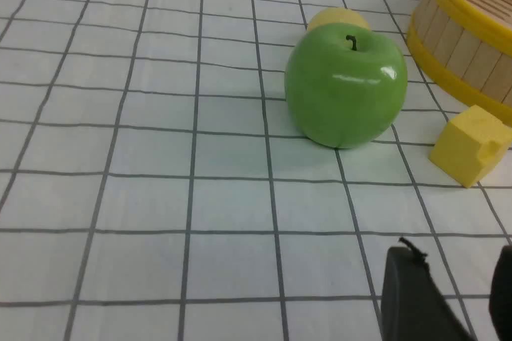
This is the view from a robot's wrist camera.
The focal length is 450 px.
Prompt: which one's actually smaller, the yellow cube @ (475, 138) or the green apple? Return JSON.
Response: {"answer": "yellow cube"}

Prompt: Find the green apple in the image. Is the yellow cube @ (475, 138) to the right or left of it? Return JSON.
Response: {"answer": "right"}

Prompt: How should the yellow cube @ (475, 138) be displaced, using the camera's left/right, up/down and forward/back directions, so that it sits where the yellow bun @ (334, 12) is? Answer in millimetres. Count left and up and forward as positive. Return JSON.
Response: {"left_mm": 78, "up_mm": 113, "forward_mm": 95}

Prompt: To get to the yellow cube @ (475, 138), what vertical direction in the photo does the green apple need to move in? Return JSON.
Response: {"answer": "down"}

